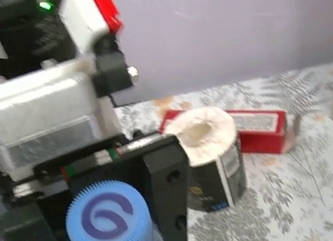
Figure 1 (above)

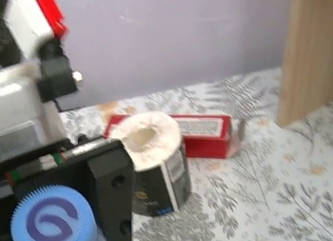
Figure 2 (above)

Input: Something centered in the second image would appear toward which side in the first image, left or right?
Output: Right
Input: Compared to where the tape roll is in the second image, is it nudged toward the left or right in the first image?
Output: Right
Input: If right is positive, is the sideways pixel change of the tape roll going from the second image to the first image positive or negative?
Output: Positive
